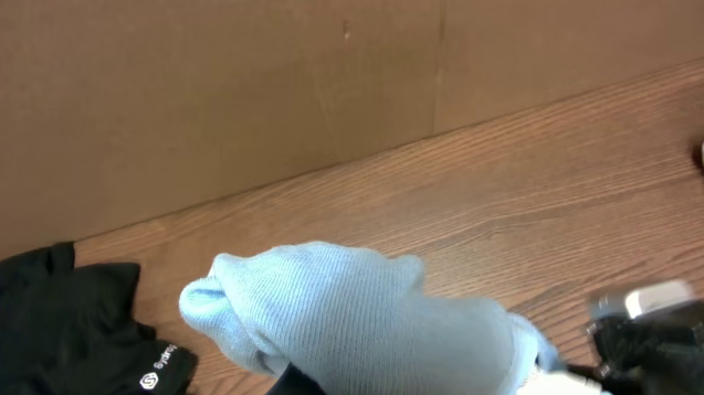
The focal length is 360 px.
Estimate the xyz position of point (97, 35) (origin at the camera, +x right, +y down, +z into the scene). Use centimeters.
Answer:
(-19.2, -12.2, 26.9)

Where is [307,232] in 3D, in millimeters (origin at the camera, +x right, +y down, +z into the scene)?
(-63, 49, 510)

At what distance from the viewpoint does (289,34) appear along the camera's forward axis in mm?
316

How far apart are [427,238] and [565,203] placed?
0.619 ft

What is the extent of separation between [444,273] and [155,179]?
38.9 cm

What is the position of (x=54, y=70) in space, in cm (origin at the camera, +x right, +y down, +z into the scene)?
(-23.7, -10.2, 28.4)

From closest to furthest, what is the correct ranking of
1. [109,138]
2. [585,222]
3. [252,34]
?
[252,34] < [109,138] < [585,222]

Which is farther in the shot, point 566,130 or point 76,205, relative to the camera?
point 566,130

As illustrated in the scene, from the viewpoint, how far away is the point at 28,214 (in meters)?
0.456

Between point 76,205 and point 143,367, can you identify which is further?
point 76,205

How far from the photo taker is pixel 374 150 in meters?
0.538

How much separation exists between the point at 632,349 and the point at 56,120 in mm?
457

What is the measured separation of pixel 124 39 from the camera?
277 mm

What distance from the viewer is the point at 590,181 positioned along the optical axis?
48.1 centimetres

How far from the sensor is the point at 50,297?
49.6 cm

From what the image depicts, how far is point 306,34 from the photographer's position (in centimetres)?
32.2

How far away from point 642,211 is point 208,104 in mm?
537

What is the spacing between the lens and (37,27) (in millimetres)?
251

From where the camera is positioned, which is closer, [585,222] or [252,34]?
[252,34]

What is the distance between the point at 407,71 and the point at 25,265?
24.14 inches

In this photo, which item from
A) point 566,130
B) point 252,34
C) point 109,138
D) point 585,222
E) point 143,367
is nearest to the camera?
point 252,34

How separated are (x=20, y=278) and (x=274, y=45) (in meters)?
0.525

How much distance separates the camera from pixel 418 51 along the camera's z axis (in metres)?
0.380
